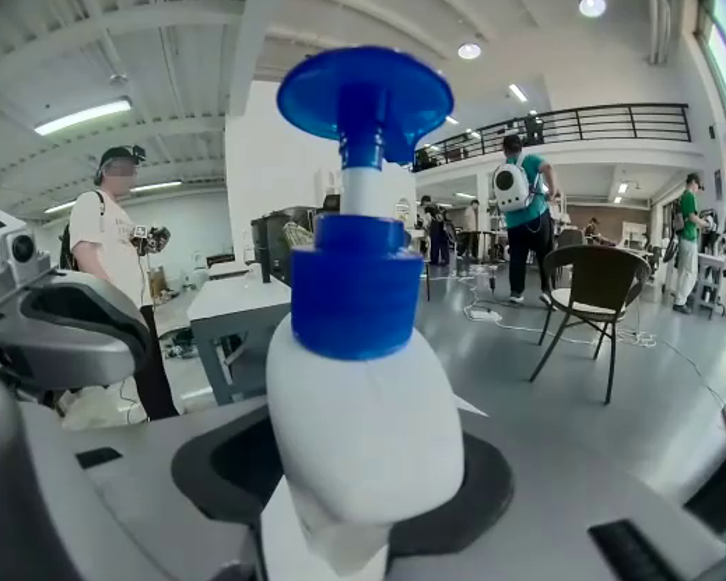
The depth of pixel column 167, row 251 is 14 ft.
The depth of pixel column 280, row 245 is 8 ft.
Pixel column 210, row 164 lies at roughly 12 ft from the camera.
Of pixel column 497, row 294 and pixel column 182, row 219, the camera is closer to pixel column 497, row 294.
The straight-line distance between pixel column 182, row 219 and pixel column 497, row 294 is 23 ft.
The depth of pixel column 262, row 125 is 8 ft.
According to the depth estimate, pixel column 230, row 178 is 7 ft from the camera.
